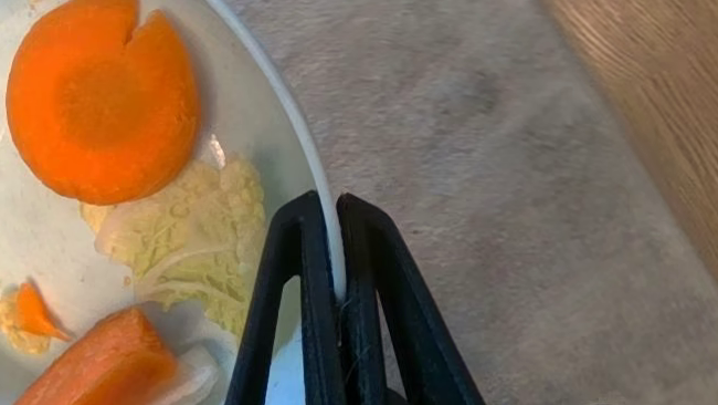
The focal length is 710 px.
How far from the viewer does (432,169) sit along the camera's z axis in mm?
766

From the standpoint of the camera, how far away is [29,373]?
6.04 inches

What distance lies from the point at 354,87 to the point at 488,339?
310 mm

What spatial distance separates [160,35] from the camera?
0.138 metres

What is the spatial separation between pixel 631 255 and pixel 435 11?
327 millimetres

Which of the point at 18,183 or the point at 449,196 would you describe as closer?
the point at 18,183

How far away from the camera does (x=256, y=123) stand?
140 millimetres

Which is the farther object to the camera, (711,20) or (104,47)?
(711,20)

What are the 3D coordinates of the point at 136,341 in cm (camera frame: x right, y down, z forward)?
(-4.4, 2.7, 13.4)

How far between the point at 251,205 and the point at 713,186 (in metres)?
0.739

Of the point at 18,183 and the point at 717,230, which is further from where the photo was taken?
the point at 717,230

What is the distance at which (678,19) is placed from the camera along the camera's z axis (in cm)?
74.9

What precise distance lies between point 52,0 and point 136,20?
0.020 metres

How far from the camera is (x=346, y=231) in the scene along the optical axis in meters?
0.113

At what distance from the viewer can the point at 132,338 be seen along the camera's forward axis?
135mm

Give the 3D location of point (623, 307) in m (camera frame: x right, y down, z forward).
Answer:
(0.279, 0.113, 0.791)

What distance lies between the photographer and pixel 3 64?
0.481 ft

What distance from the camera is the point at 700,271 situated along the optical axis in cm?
78.5

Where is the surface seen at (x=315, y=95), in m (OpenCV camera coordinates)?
(-0.047, -0.107, 0.730)

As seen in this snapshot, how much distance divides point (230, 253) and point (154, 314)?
0.91 inches

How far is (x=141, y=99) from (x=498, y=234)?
0.669 metres
